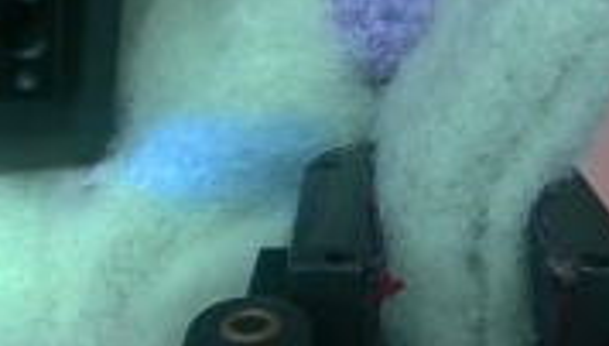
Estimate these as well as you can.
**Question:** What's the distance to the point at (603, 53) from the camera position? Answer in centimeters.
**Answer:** 8.4 cm

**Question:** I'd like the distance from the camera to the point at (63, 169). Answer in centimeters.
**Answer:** 10.4 cm

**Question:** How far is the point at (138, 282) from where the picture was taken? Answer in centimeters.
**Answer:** 9.3 cm

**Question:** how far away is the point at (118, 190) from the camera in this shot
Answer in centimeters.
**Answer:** 9.4 cm

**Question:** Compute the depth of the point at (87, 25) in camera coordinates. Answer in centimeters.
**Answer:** 9.0 cm

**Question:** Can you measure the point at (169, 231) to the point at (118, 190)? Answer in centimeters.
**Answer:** 0.8 cm

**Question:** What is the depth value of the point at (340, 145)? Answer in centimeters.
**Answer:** 10.1 cm

